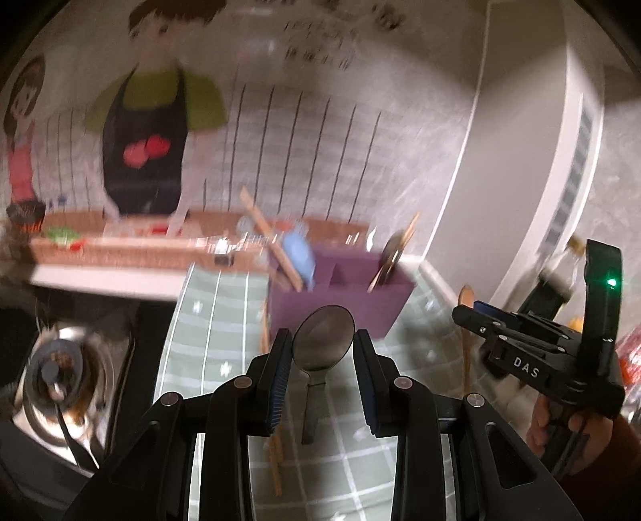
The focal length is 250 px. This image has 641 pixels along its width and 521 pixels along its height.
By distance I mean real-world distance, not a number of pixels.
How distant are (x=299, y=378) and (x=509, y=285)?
343 mm

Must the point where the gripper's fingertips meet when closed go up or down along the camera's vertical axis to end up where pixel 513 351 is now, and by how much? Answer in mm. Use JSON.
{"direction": "down", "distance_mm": 18}

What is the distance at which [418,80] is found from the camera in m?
0.28

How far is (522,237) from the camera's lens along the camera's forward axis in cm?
26.3

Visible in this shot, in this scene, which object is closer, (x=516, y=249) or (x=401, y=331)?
(x=516, y=249)

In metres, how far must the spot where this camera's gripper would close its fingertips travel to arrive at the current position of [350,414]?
0.18

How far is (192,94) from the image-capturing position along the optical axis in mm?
244

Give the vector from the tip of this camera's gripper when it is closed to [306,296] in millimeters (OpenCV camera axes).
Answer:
(-17, -7, 138)

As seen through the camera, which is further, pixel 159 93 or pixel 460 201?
pixel 460 201

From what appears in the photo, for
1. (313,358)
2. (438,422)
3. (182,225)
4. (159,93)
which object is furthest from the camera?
(182,225)

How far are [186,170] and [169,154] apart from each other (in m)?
0.04

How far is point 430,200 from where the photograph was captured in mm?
422

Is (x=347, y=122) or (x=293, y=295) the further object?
(x=347, y=122)

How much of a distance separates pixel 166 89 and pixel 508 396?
71.3 centimetres

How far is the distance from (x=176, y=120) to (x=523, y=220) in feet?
1.70

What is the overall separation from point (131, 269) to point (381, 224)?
0.47m

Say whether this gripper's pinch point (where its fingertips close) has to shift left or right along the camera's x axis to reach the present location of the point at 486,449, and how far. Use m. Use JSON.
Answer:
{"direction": "right", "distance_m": 0.045}

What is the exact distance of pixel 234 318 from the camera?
1.107 feet

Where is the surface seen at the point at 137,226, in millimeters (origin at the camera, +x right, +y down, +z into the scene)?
(-316, -77, 333)

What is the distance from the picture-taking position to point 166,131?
0.867 ft

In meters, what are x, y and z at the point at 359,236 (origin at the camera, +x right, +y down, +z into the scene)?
(0.067, -0.062, 0.437)

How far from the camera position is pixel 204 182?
327 millimetres

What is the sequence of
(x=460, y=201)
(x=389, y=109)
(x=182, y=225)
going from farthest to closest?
(x=460, y=201)
(x=182, y=225)
(x=389, y=109)

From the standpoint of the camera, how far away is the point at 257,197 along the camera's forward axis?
361 mm

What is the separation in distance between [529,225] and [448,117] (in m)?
0.23

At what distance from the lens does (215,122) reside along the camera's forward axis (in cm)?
27.9

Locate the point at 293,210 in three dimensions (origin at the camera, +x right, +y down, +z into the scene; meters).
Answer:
(-0.045, -0.098, 0.386)
